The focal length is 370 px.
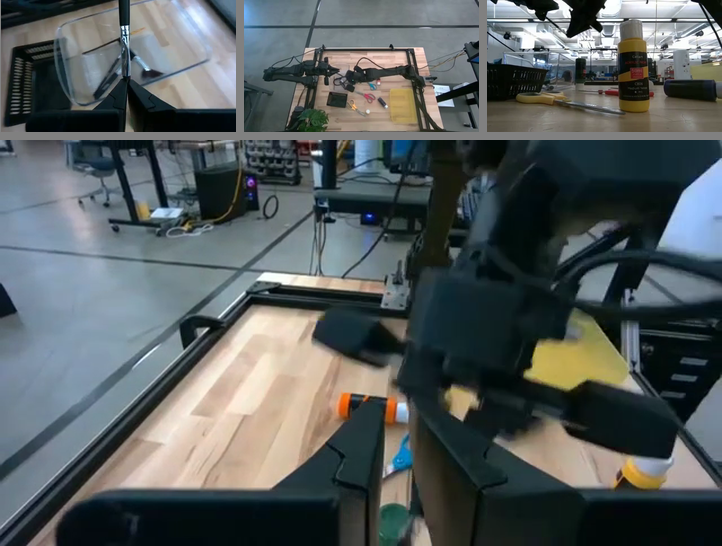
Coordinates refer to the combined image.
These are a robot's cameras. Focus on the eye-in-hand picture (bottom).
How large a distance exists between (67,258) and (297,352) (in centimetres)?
373.5

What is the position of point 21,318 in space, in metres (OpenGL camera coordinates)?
(-2.252, 0.183, -2.379)

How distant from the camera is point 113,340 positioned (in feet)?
7.242

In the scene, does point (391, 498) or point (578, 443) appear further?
point (578, 443)

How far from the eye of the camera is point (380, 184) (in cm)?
124.7

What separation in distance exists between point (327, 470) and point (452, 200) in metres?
0.540

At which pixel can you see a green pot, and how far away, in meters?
(394, 522), 0.277 meters

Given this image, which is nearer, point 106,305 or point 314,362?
point 314,362

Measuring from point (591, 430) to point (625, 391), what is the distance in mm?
28

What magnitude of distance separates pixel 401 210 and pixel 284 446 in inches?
34.77

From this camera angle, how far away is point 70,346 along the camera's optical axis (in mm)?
2154

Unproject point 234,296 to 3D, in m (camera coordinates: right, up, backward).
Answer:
(-0.980, 0.370, -2.747)

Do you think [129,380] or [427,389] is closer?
[427,389]

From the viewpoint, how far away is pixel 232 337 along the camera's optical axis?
67.4cm

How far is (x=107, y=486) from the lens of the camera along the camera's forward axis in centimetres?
40.6

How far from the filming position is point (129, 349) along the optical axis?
2.148 m

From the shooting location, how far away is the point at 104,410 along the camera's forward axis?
172.2 cm

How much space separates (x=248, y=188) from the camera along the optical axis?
4.567 metres
